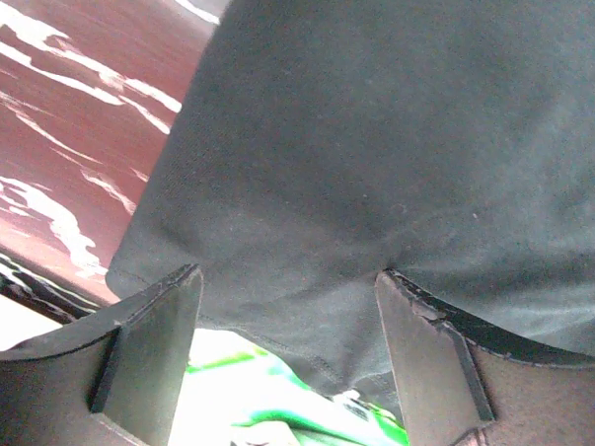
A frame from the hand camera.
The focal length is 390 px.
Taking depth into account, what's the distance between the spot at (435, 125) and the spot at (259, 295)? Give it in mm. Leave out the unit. 104
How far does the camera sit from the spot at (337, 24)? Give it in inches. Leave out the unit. 3.5
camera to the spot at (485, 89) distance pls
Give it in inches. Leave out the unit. 3.6
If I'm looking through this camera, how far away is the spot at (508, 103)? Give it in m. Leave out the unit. 0.093
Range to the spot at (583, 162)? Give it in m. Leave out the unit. 0.100
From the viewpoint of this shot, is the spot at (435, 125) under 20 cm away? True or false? true
